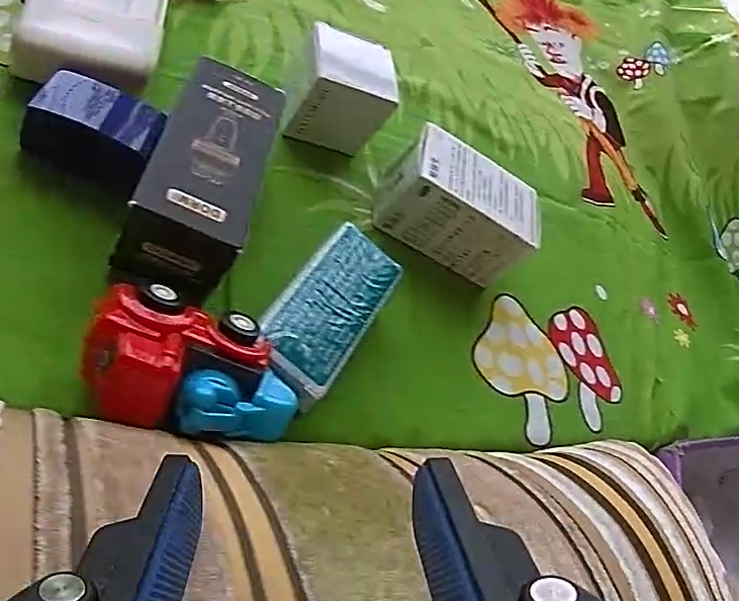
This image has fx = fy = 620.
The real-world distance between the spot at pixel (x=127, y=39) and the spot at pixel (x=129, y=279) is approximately 4 inches.
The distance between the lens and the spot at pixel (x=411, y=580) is 6 inches.
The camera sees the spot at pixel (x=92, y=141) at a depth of 8 inches.
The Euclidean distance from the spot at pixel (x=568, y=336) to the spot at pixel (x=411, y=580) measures 9 inches.
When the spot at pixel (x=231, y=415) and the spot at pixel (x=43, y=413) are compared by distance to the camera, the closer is the spot at pixel (x=43, y=413).
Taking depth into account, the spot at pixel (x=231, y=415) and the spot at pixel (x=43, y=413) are 2 inches apart.
